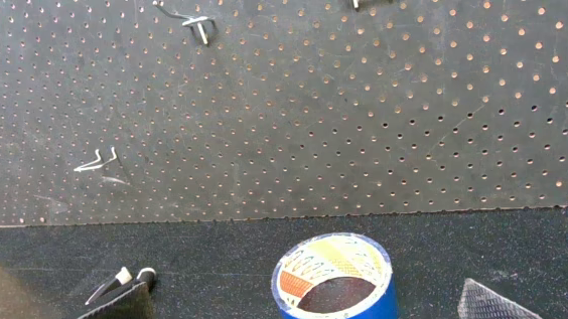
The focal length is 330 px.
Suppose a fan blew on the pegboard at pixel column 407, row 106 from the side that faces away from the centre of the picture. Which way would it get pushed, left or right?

left

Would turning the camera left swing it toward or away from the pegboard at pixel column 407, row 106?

away from

